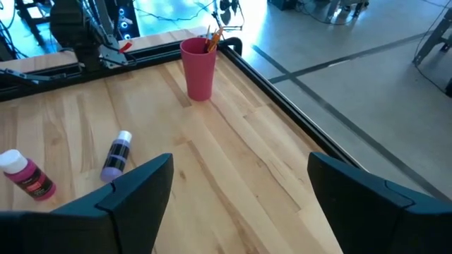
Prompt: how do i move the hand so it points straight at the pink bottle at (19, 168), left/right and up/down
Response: left by 297 millimetres and down by 113 millimetres

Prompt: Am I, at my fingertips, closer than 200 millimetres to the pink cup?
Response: no

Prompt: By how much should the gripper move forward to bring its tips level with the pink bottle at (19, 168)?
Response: 179 millimetres

